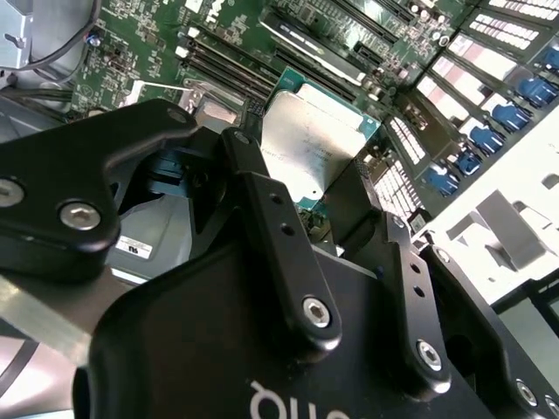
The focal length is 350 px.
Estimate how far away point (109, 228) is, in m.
0.065
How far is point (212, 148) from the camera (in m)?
0.113
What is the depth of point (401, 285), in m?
0.090
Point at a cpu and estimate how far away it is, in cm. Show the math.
Location: (314, 144)
Opposite edges: (266, 108), (344, 168)
Size in pixels = sqrt((344 - 266)^2 + (168 - 108)^2) = 98 px
True size: about 4.5 cm
Depth = focal length * true size / size in pixels = 350 * 4.5 / 98 = 16.1 cm
